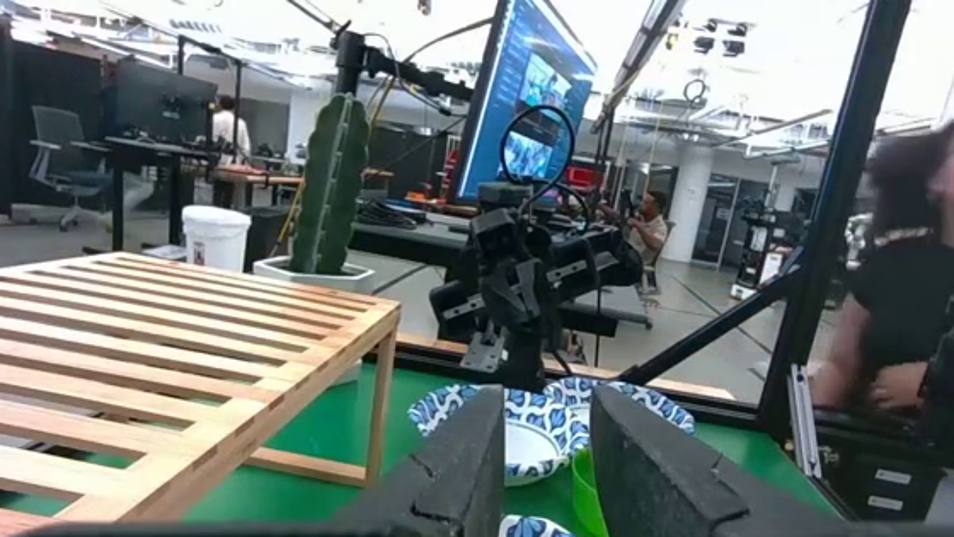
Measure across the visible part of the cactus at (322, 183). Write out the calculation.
Real span ≈ 6.6 cm
Opposite edges: (303, 180), (358, 189)
Apparent span = √((358 − 303)² + (189 − 180)²) = 56 px
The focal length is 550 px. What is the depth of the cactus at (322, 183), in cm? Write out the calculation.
Depth = focal length × real span / apparent span = 550 × 6.6 / 56 = 64.8 cm
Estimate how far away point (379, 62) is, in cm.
124.6
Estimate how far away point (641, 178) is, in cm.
498.1
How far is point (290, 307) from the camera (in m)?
0.396
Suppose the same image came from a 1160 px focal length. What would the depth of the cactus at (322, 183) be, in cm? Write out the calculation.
Depth = focal length × real span / apparent span = 1160 × 6.6 / 56 = 136.7 cm
